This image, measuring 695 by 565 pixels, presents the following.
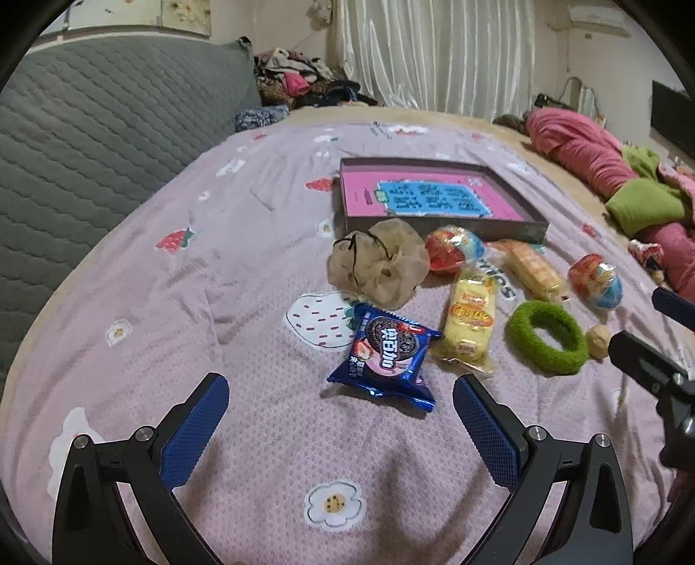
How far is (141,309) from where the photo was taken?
0.750 feet

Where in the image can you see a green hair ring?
[545,337]

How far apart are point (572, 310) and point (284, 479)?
30.5 cm

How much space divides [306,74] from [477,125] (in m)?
1.21

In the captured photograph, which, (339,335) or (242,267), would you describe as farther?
(242,267)

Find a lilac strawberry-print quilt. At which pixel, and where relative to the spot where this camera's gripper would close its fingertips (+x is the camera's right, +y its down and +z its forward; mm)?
(217, 282), offset (-131, -51, 128)

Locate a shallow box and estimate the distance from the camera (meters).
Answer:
(434, 198), 0.389 meters

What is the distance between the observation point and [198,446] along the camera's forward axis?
0.245ft

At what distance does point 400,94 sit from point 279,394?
2.69 meters

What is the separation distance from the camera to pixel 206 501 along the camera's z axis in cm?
11.6

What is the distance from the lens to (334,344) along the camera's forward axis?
20.2cm

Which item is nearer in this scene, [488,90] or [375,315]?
[375,315]

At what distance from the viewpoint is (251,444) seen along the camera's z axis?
0.483 feet

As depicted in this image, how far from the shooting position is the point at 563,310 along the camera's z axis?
0.19 m

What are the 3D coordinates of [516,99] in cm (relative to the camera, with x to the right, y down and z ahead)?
(195.0, -223.0, 191.2)

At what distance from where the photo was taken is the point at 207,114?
765 mm

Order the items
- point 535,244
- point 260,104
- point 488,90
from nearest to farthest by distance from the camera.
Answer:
1. point 535,244
2. point 260,104
3. point 488,90

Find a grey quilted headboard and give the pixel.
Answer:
(108, 108)

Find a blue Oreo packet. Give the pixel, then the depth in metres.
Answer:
(384,354), 0.175 metres

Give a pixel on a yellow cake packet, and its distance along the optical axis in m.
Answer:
(471, 319), 0.191 m

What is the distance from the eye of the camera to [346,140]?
2.026 feet

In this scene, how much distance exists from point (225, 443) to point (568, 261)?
0.44 metres

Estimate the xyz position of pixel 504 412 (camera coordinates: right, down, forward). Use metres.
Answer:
(0.056, 0.040, 0.074)
